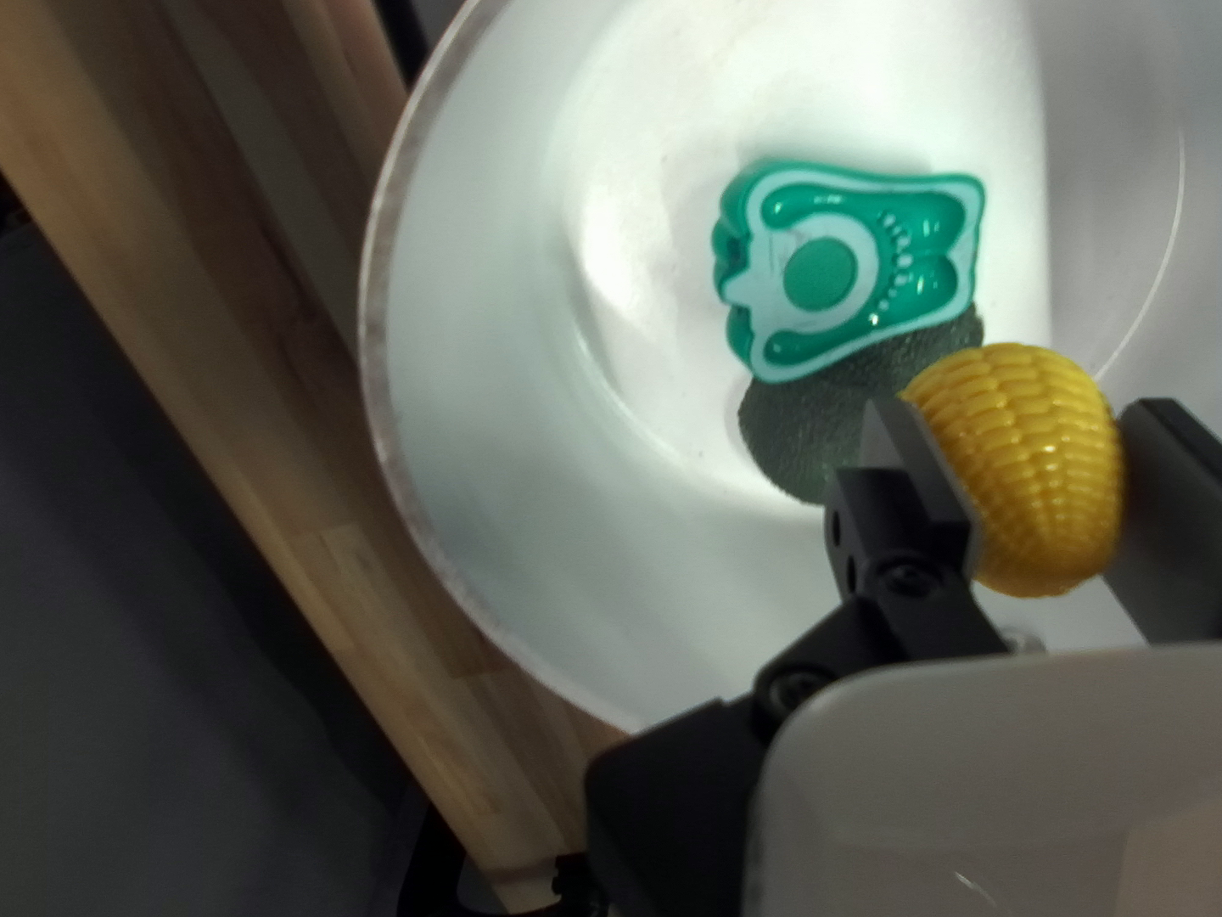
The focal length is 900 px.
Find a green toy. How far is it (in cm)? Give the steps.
Location: (845, 246)
Edges: (716, 267), (973, 287)
Size in the image = √((973 - 716)² + (287 - 267)²) = 258 px
Real size ≈ 6.0 cm
Distance from the camera = focal length · real size / size in the image = 900 · 6.0 / 258 = 20.9 cm
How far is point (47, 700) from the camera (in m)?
0.363
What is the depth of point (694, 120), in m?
0.202
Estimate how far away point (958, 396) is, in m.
0.155
